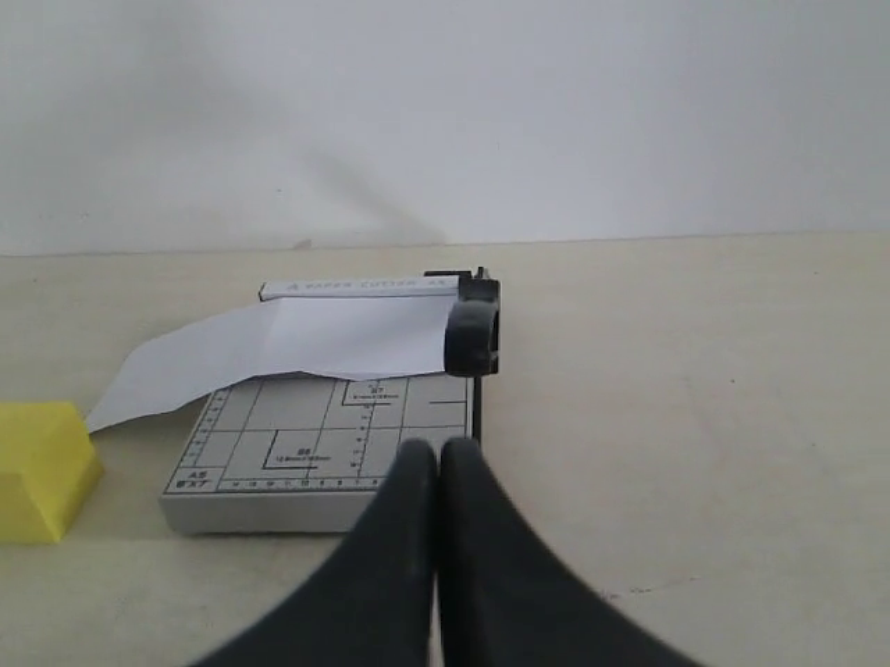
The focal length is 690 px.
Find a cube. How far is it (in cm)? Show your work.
Pixel: (41, 464)
Edges: (51, 402), (51, 544)
Size in pixels = 544 - 402 = 142 px
True size ≈ 8.6 cm
Depth = focal length × true size / size in pixels = 690 × 8.6 / 142 = 41.8 cm
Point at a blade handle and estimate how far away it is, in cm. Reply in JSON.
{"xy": [470, 327], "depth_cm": 25.5}
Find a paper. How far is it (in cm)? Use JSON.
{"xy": [278, 348], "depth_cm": 50.4}
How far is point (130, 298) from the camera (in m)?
0.67
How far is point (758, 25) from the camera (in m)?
0.57
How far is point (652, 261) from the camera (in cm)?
64.9
